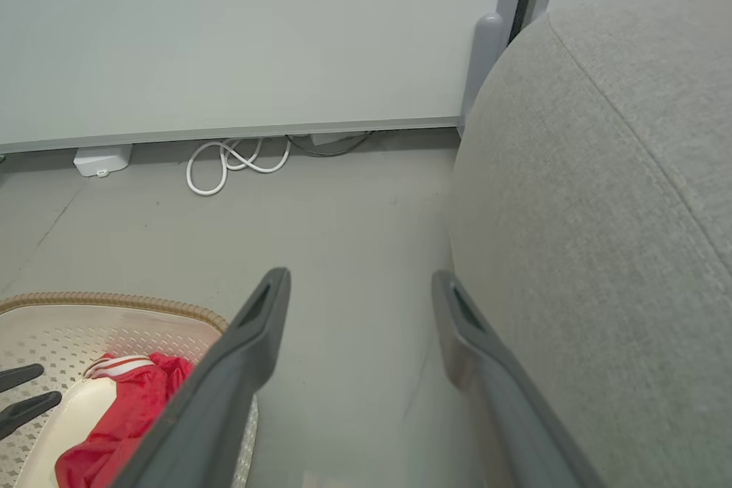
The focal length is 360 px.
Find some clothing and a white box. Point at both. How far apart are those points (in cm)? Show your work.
Clothing: at (116, 426), depth ≈ 34.9 cm
White box: at (102, 161), depth ≈ 69.1 cm
Gap in the image plane ≈ 45.0 cm
Depth gap = 69.1 - 34.9 = 34.2 cm
Distance = √(gap in the image plane² + depth gap²) = √(45.0² + 34.2²) = 56.5 cm
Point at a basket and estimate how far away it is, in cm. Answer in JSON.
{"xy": [87, 302], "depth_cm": 33.5}
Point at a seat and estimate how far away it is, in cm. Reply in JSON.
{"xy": [669, 220], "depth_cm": 13.5}
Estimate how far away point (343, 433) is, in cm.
40.1
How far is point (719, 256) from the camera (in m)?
0.118
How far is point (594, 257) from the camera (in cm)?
15.7
